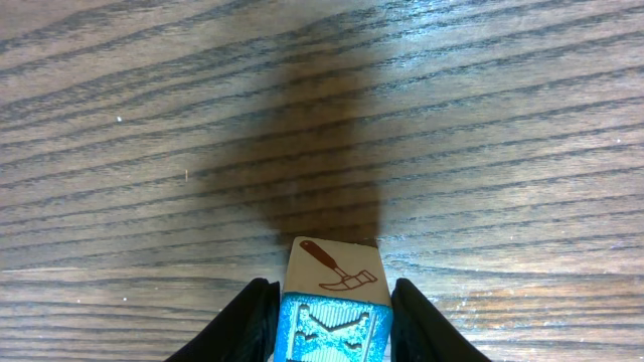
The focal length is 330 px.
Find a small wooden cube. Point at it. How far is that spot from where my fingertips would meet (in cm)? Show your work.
Where the fingertips would meet: pixel (319, 297), depth ≈ 9.5 cm
Small wooden cube: pixel (336, 316), depth ≈ 8.2 cm
Ahead = object depth − fingertip depth = 8.2 − 9.5 = -1.3 cm
Right of the fingertips ≈ 0.4 cm
Down from the fingertips ≈ 0.0 cm
Straight-line distance = √(ahead² + right² + down²) = √((-1.3)² + 0.4² + 0.0²) = 1.4 cm
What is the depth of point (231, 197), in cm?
11.1
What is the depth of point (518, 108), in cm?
9.7
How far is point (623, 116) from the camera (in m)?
0.10
